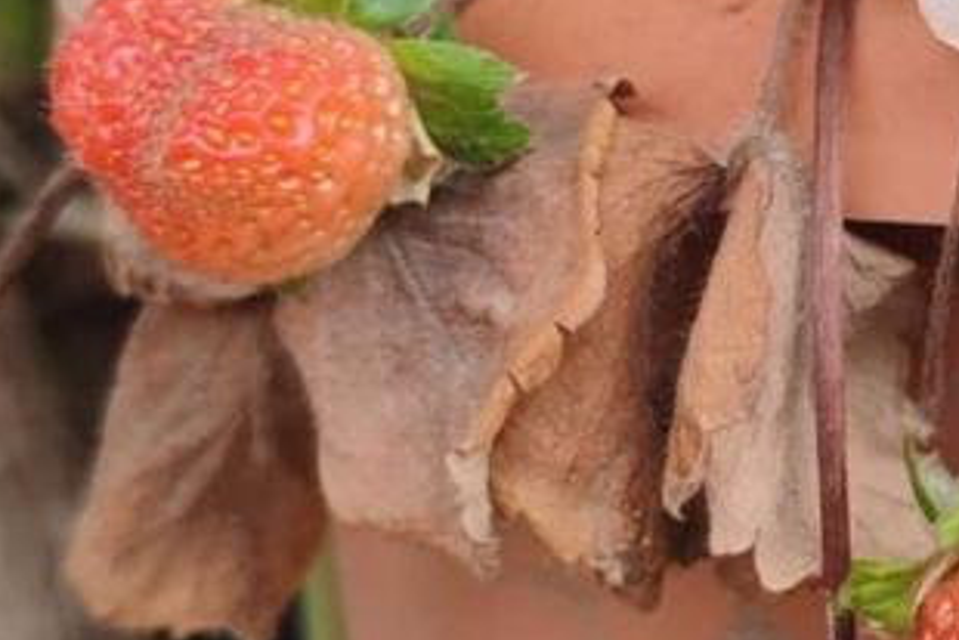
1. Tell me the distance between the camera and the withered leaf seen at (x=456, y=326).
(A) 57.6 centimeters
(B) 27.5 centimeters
(B)
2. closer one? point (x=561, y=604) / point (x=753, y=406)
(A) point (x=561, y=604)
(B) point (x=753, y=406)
(B)
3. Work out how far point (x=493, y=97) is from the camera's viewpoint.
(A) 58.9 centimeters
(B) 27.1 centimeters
(B)
